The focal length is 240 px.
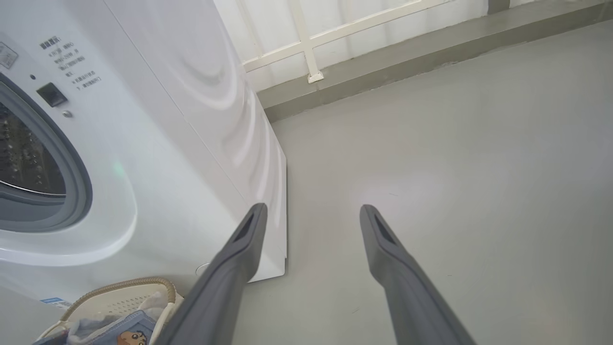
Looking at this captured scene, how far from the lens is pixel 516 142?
53.2cm

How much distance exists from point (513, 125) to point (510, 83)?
8.57 inches

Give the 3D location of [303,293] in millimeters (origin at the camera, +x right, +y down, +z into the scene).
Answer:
(-4, 231, 447)

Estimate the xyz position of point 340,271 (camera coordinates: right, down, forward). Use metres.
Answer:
(0.066, 0.193, 0.455)

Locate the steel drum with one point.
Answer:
(24,157)

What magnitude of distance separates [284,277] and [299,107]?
684 mm

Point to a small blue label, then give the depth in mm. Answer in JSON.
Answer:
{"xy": [55, 302], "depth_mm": 499}

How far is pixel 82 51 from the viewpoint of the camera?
19.6cm

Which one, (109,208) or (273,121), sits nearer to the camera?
(109,208)

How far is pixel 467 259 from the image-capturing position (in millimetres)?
394

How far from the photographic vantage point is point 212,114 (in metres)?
0.36

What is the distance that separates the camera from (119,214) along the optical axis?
0.35 metres

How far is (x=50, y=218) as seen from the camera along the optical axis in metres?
0.35

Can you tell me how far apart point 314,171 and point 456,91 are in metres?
0.53

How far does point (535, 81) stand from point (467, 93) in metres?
0.17

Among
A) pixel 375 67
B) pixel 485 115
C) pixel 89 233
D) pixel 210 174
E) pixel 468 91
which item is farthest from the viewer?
pixel 375 67

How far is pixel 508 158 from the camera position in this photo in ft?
1.67

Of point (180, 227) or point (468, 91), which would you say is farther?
point (468, 91)

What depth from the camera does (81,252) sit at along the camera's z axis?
1.313ft
